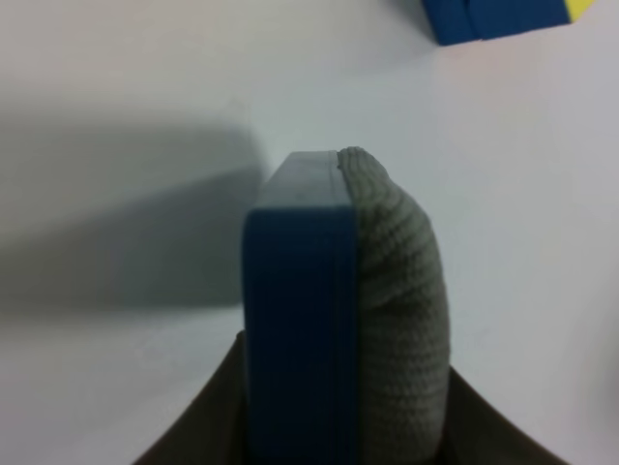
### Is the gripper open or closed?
Closed on something

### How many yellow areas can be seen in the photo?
One

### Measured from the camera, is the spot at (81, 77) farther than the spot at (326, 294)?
Yes

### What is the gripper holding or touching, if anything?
It appears to be holding a blocky object with a dark blue side and a rough grey side.

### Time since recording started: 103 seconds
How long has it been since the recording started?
It has been 103 seconds since the recording started.

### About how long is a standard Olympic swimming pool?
50 metres

